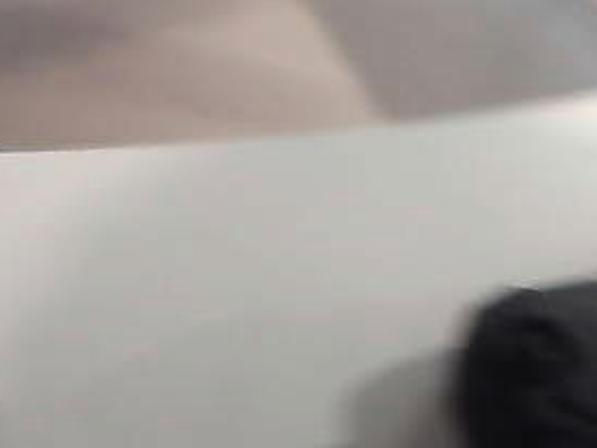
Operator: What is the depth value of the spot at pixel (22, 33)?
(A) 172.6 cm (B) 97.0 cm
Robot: A
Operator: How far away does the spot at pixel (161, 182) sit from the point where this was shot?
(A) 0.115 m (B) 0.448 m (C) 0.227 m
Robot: B
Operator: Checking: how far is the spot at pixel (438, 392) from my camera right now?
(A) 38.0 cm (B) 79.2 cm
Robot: A
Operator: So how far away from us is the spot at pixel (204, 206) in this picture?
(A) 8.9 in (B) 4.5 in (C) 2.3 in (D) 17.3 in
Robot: D
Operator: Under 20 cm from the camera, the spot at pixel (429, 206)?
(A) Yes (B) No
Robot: B
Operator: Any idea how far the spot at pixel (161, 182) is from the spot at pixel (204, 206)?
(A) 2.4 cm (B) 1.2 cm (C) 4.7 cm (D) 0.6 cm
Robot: A
